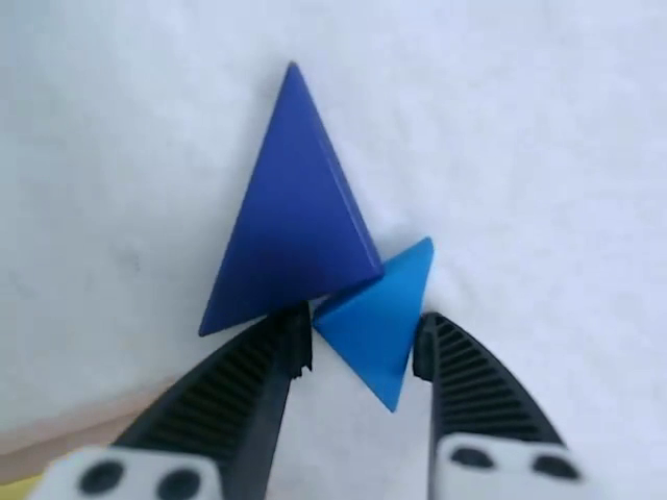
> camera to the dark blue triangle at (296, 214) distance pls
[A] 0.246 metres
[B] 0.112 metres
B
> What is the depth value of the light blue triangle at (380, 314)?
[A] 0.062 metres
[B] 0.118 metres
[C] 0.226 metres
B
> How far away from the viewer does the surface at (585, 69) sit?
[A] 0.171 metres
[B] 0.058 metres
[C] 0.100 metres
C
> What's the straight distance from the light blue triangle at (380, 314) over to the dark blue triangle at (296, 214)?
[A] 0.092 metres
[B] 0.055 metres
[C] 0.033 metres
C
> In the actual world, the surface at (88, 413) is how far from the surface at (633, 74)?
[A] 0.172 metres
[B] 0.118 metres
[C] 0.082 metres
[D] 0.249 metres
A
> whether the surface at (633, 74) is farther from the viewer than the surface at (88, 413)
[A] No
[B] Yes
A
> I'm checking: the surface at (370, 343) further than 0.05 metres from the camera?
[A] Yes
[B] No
A
